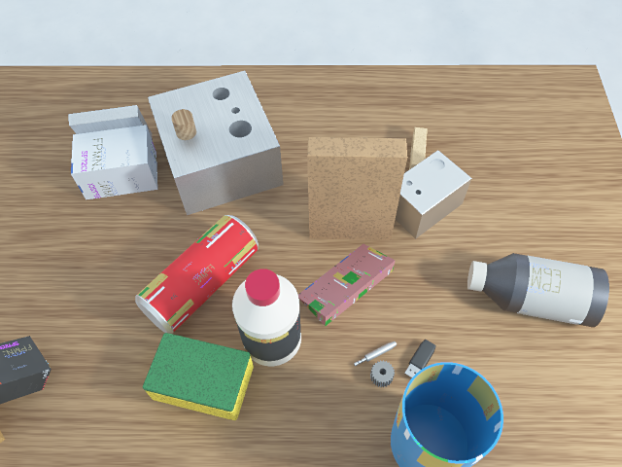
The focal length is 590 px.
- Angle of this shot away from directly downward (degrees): 32
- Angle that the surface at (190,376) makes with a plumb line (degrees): 90
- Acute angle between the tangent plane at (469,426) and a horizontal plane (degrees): 88
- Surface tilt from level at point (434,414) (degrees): 0
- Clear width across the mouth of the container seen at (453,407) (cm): 7
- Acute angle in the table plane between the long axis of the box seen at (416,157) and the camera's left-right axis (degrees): 81
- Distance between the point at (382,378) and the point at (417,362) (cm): 4
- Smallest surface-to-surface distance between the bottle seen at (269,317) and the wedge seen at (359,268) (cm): 2
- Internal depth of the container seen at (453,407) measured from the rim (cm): 11
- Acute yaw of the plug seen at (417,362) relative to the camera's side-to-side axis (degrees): 55
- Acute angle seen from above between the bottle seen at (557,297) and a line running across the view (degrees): 12
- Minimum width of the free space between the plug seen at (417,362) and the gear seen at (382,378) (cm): 1
